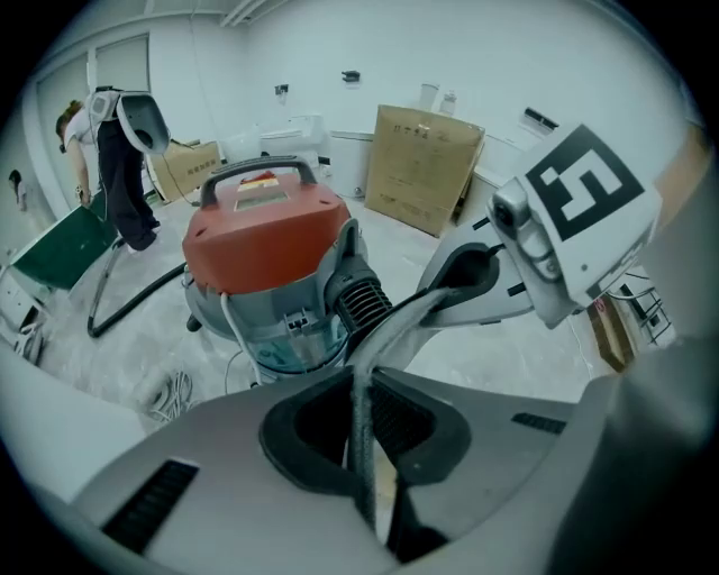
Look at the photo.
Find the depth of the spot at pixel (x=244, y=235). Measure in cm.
11.7cm
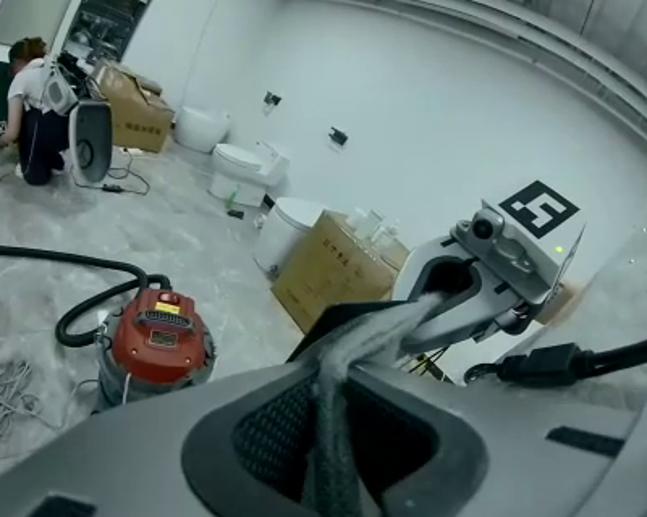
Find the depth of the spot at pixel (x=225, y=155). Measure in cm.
187.4cm
